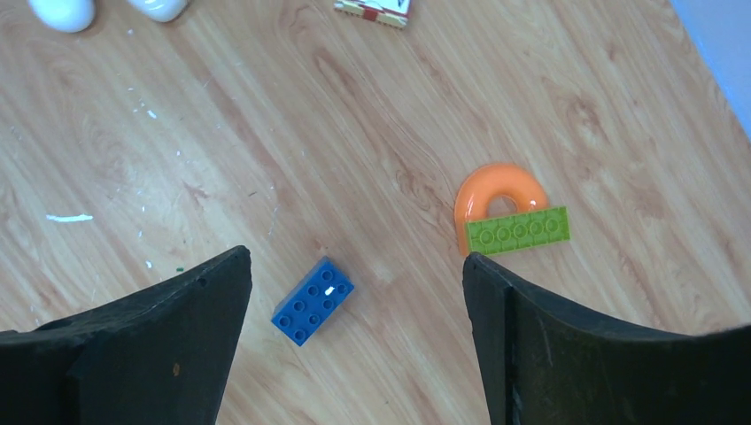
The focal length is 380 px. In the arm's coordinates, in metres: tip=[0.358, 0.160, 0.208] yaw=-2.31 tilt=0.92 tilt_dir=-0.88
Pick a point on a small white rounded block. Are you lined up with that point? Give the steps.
Small white rounded block: pixel (71, 21)
Spot straight below the gripper: (326, 237)
Error right in the picture ≈ -0.200 m
Error up in the picture ≈ 0.171 m
Picture right, in the arm's axes = (cos(yaw), sin(yaw)) = (cos(-2.31), sin(-2.31)) = (-0.674, -0.739)
Picture up, in the arm's axes = (-sin(yaw), cos(yaw)) = (0.739, -0.674)
Move = error right × picture right + error up × picture up = -0.200 × (-0.674, -0.739) + 0.171 × (0.739, -0.674) = (0.261, 0.033) m
Goal = tip + move = (0.358, 0.160) + (0.261, 0.033) = (0.619, 0.193) m
Distance to move = √(0.261² + 0.033²) = 0.263 m
Lined up (within 0.02 m)? 0.263 ≥ 0.02, so no
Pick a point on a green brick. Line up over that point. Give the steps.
Green brick: pixel (499, 235)
Spot straight below the gripper: (326, 237)
Error right in the picture ≈ 0.149 m
Error up in the picture ≈ 0.002 m
Picture right, in the arm's axes = (cos(yaw), sin(yaw)) = (cos(-2.31), sin(-2.31)) = (-0.674, -0.739)
Picture up, in the arm's axes = (-sin(yaw), cos(yaw)) = (0.739, -0.674)
Move = error right × picture right + error up × picture up = 0.149 × (-0.674, -0.739) + 0.002 × (0.739, -0.674) = (-0.099, -0.111) m
Goal = tip + move = (0.358, 0.160) + (-0.099, -0.111) = (0.259, 0.049) m
Distance to move = √((-0.099)² + (-0.111)²) = 0.149 m
Lined up before the move (within 0.02 m)? 0.149 ≥ 0.02, so no
